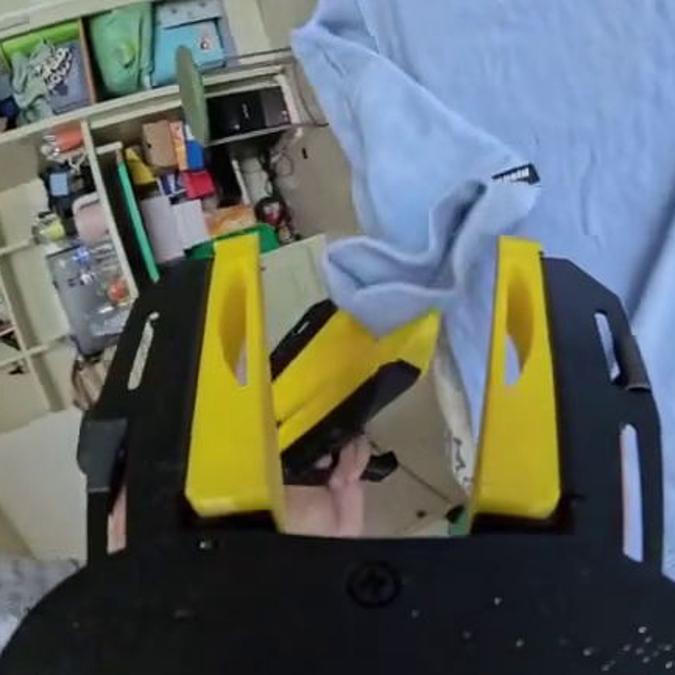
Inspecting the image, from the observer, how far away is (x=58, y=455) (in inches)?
95.41

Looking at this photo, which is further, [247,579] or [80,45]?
[80,45]

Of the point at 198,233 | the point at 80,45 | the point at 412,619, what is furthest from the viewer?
the point at 198,233

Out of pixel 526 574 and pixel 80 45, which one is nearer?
pixel 526 574

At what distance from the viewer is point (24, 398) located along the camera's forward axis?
2338mm

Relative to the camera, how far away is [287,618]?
49mm

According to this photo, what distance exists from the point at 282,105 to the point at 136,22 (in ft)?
2.953

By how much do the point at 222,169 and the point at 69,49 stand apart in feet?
3.572

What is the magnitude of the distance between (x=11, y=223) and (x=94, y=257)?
833 mm

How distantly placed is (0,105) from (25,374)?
1503 millimetres

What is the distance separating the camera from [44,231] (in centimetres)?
218.9

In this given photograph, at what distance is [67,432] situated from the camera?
7.959 feet

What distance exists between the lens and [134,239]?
2.130 meters

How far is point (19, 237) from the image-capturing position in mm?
2280

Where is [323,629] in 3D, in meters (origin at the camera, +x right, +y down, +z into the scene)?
(-0.002, 0.035, 0.048)

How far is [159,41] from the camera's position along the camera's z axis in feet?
6.098

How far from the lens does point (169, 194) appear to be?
2.320 meters

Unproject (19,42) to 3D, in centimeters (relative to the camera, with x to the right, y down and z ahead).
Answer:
(-164.9, -134.1, 155.6)

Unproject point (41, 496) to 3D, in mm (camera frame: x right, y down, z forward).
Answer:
(-1858, 1066, 2411)

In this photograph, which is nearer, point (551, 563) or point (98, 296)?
point (551, 563)

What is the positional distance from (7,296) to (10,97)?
1116 millimetres

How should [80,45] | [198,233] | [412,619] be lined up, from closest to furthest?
[412,619] → [80,45] → [198,233]

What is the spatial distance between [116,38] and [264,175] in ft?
3.966
